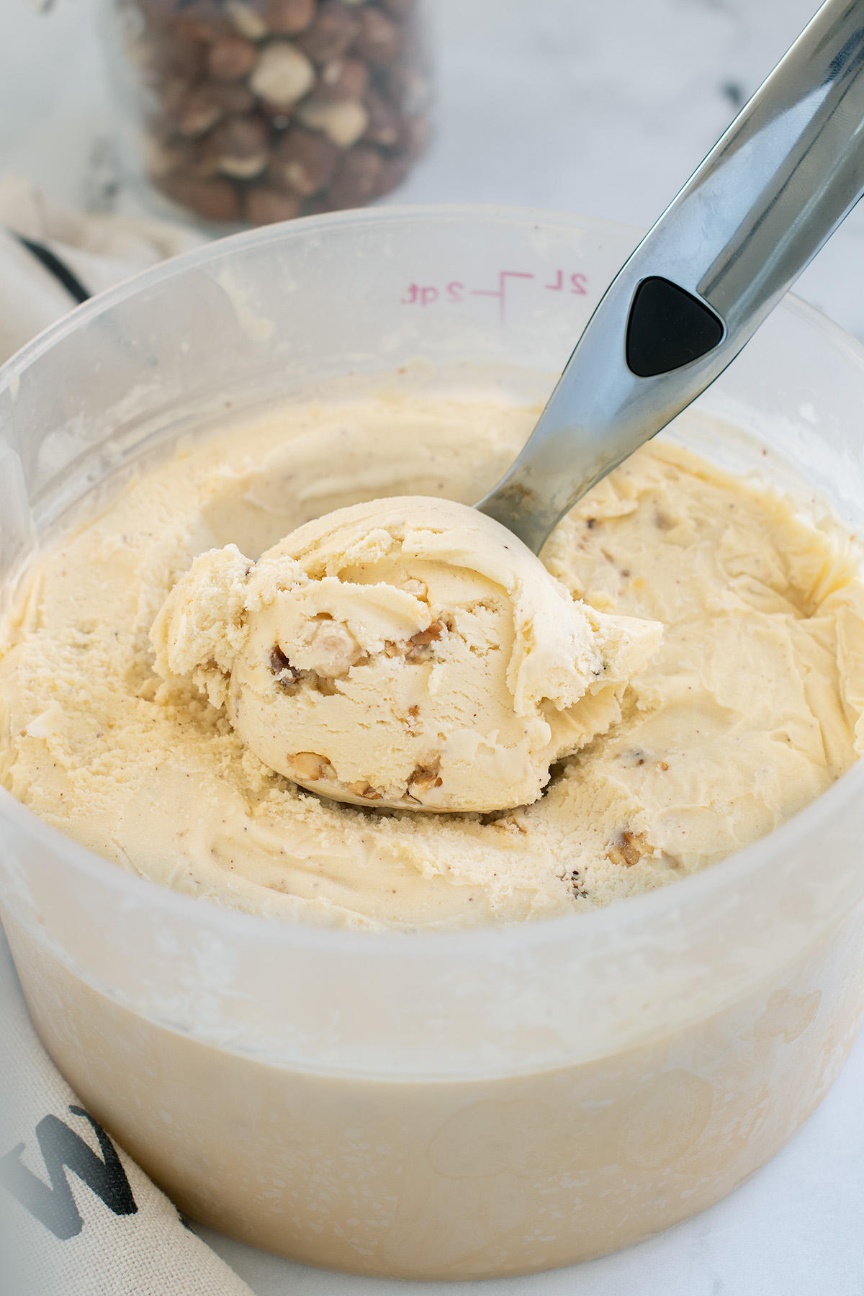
How far off is the ice cream scoop at (400, 656) from whoever took this picture, in meters? 0.299 m
Length of the ice cream scoop at (400, 656) (longest side), in meters? 0.075 m
Report the point-to-point distance between the hazelnut at (204, 196) and the ice cream scoop at (400, 656). Report lengths in meters. 0.194 m
How long is the hazelnut at (204, 196) physically, in meters? 0.020 m
